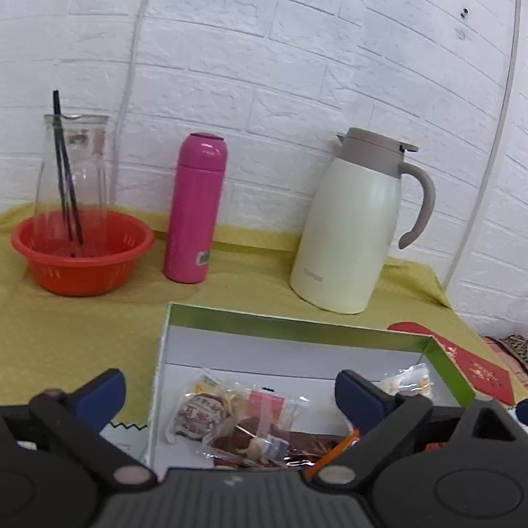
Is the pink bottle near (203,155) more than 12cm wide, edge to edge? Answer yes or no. no
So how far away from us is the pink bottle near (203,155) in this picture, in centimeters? 40cm
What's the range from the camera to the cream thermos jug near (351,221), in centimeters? 44cm
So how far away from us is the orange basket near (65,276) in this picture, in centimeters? 35cm
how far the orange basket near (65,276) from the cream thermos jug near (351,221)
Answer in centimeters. 36cm
